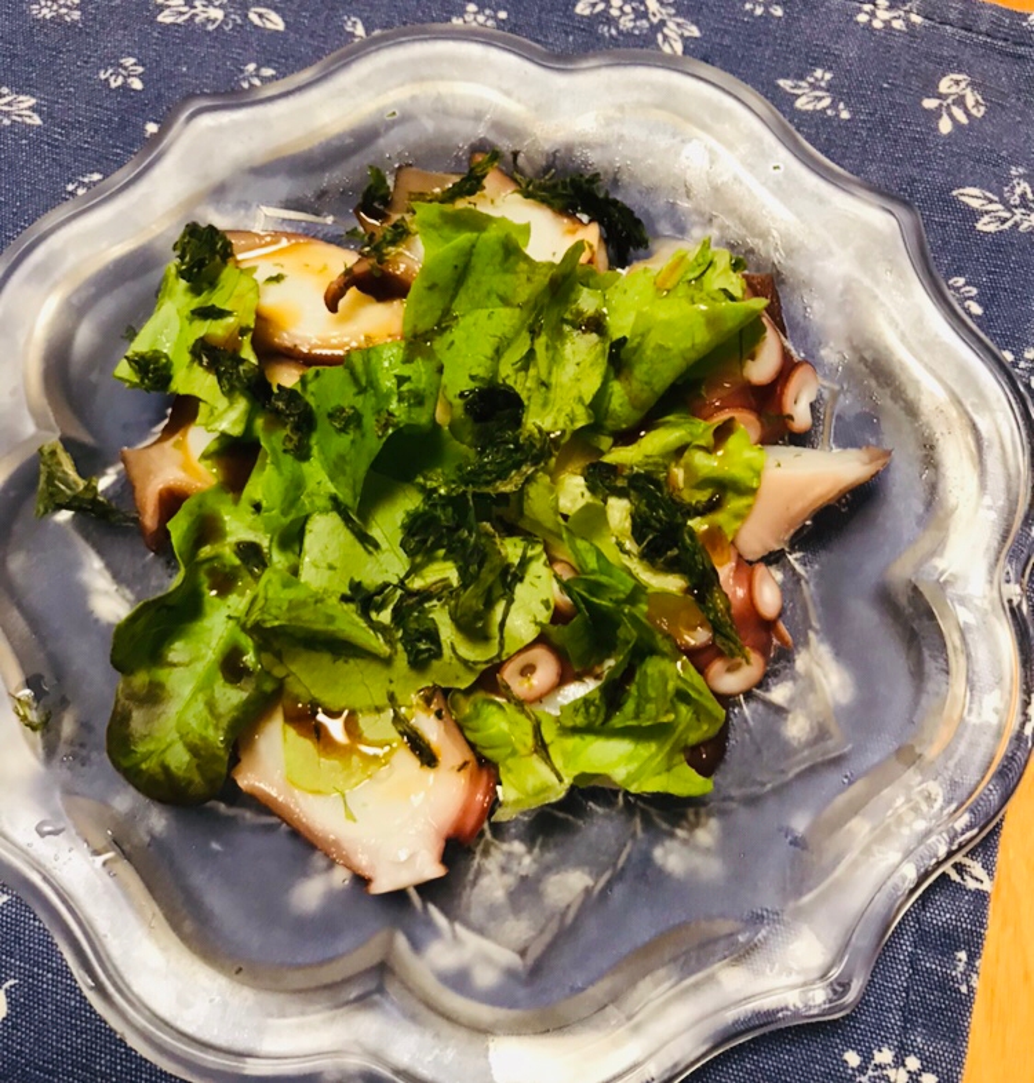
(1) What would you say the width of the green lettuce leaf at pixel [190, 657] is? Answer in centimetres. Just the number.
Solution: 3.1
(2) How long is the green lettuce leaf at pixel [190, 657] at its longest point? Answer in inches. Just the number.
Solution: 2.3
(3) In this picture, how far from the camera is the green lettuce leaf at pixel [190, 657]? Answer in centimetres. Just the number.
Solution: 27.4
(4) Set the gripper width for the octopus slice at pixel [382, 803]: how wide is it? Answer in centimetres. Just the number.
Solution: 4.7
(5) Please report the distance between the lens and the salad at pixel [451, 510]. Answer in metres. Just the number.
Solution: 0.273
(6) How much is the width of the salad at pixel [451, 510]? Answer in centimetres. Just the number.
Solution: 14.6
